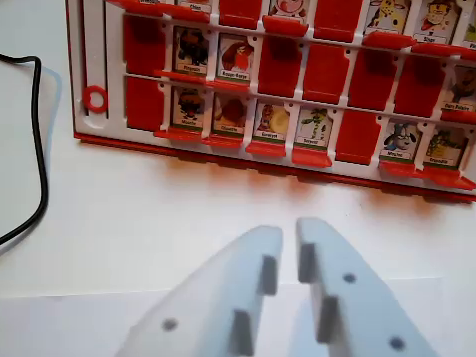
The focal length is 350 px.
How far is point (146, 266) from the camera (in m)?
0.23
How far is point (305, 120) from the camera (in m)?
0.25
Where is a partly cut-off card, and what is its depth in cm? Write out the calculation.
Pixel: (437, 19)
Opposite edges: (419, 14), (456, 23)
Size in the image = √((456 - 419)² + (23 - 14)²) = 38 px
Actual size ≈ 2.4 cm
Distance = focal length · actual size / size in the image = 350 · 2.4 / 38 = 22.1 cm
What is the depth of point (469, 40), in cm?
22.4
